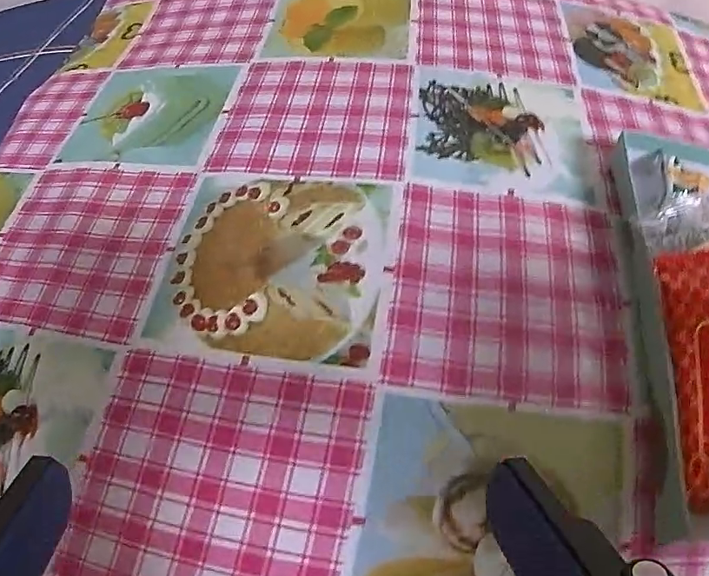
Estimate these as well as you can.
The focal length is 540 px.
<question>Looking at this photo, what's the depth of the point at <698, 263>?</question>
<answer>About 20.8 cm.</answer>
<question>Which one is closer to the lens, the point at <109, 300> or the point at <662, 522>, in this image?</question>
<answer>The point at <662, 522>.</answer>
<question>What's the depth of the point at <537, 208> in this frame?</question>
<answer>About 29.0 cm.</answer>
